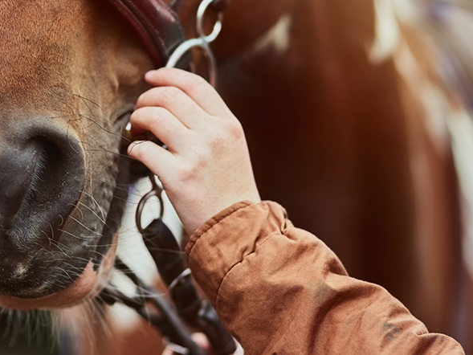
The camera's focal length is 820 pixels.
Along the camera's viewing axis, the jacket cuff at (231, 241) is 28.2 in out.
